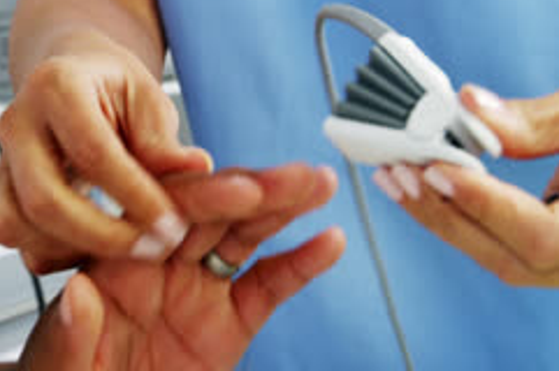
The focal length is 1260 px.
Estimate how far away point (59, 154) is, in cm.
51.7
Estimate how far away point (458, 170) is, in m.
0.446
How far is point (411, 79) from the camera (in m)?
0.469
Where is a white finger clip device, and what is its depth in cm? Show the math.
Location: (397, 103)
Edge pixels: (316, 31), (483, 170)
Size in pixels = sqrt((483 - 316)^2 + (170 - 31)^2) = 217 px
Actual size: about 8.0 cm
Depth = focal length * actual size / size in pixels = 1260 * 8.0 / 217 = 46.5 cm
